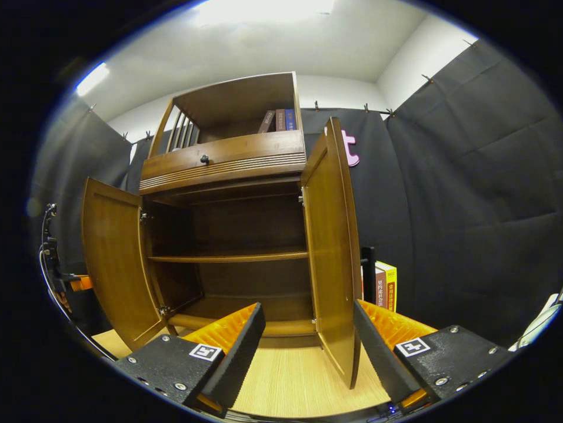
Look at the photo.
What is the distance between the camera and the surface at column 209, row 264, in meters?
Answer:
roughly 0.897 m
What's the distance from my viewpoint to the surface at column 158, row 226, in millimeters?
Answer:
roughly 613 mm
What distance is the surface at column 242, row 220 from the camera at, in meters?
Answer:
roughly 0.893 m
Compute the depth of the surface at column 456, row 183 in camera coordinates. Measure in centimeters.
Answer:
roughly 63.6 cm
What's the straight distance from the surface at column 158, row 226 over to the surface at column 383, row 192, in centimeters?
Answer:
roughly 122.1 cm
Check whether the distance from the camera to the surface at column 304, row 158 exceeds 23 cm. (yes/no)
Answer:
yes
